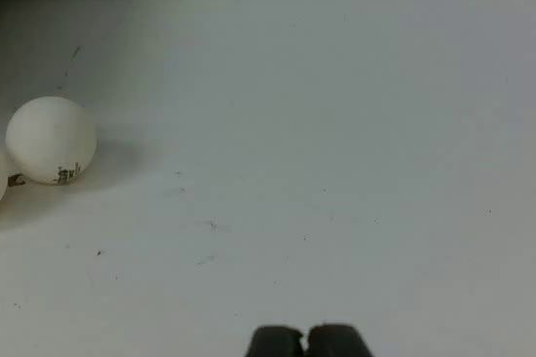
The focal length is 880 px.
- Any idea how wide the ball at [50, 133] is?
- 4.0 cm
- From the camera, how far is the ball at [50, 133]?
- 39.8 cm
